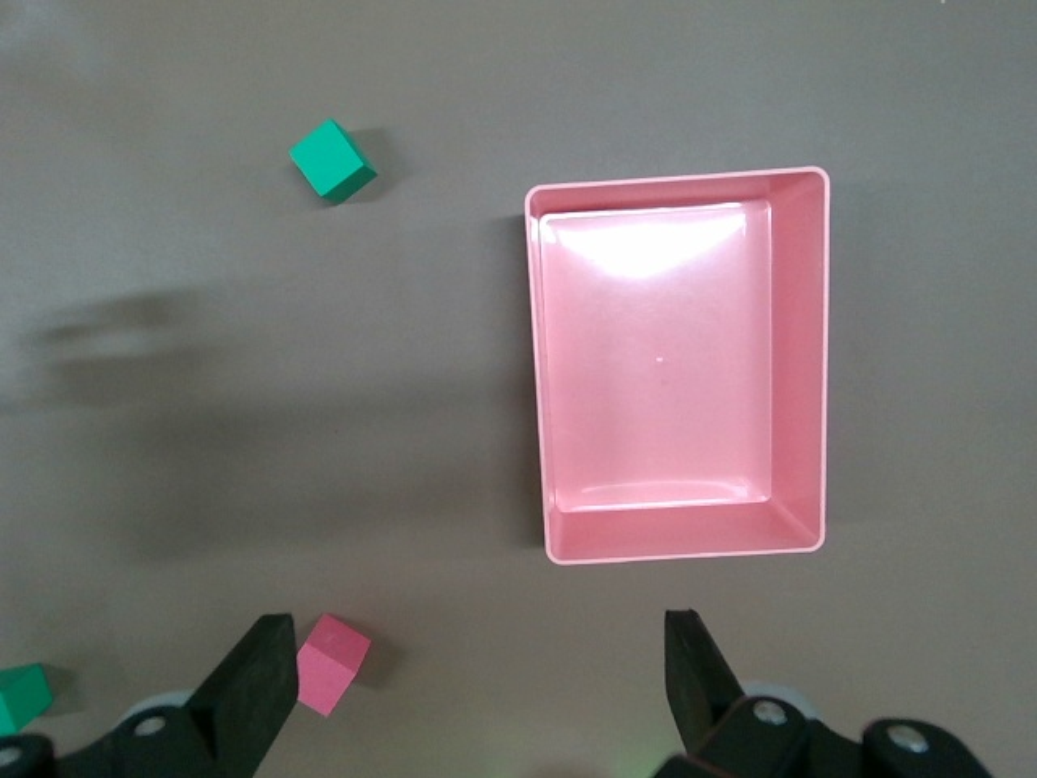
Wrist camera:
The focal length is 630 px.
Please compute the straight-line distance between the green cube located at [332, 162] and the pink tray located at [678, 290].
around 0.335 metres
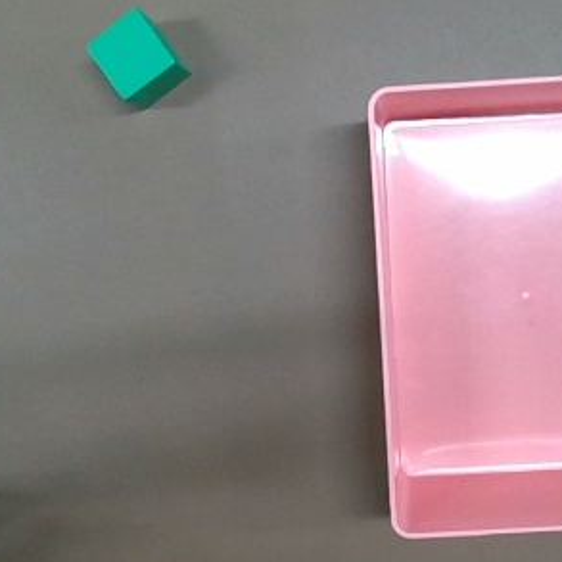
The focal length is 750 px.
Please compute the straight-line distance between the pink tray located at [551, 210] and the green cube located at [129, 50].
around 0.344 metres
